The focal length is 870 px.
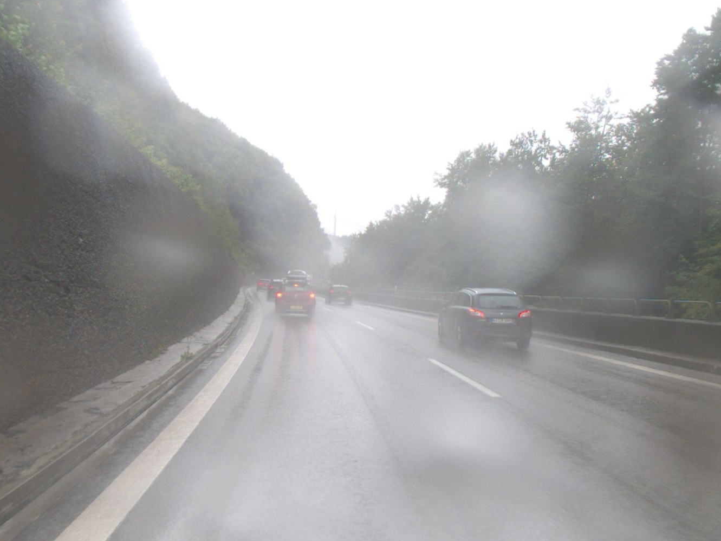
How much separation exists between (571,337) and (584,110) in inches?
1401

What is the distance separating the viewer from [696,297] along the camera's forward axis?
32.1 meters

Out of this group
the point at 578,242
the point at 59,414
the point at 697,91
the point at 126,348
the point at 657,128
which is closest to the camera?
the point at 59,414

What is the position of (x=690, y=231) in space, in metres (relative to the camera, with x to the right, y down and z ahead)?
(19.00, -2.13, 50.88)

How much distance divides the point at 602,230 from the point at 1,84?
49.6 m

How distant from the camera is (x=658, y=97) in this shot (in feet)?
175

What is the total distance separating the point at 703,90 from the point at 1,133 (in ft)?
152

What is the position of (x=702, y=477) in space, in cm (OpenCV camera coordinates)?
(281, 163, 724)

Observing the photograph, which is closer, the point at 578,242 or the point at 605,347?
the point at 605,347

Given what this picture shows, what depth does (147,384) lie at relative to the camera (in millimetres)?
12174

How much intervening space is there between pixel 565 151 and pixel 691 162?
21.7 m

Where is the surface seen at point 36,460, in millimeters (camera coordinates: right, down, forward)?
(-2551, 1424, 6805)

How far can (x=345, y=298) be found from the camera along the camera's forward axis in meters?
65.5

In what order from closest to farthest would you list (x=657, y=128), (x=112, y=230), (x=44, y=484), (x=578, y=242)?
(x=44, y=484)
(x=112, y=230)
(x=657, y=128)
(x=578, y=242)

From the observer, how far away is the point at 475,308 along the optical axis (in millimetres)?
20649

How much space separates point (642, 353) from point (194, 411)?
12.2 m

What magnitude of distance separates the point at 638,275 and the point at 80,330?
49.9 metres

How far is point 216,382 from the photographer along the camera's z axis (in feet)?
43.3

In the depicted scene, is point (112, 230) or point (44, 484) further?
point (112, 230)

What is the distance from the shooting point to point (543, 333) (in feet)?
66.7

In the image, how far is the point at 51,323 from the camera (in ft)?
32.9

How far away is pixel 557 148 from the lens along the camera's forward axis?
68.6 meters

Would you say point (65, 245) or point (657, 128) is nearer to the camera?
point (65, 245)
